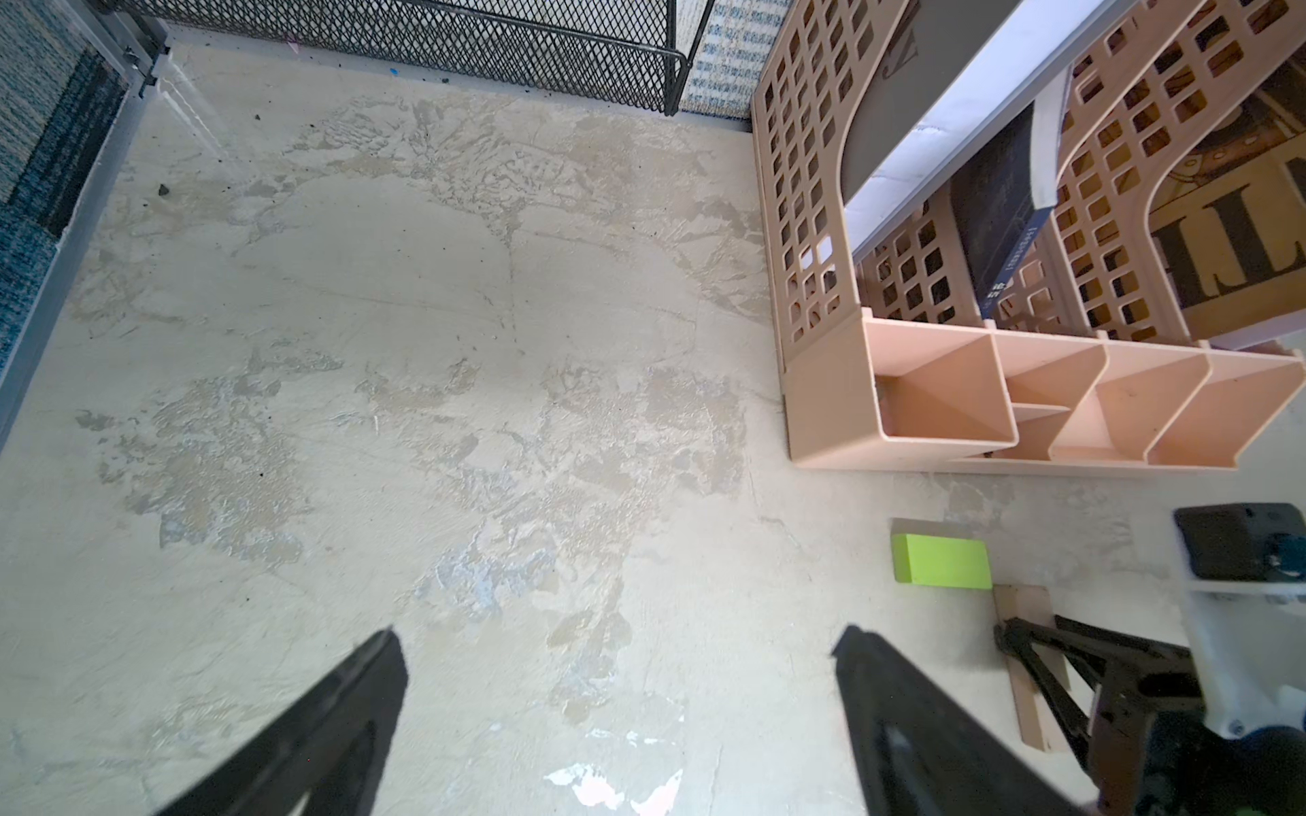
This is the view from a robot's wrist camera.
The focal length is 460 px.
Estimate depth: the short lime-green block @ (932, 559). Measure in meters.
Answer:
0.298 meters.
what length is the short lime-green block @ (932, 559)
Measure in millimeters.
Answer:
63 millimeters.
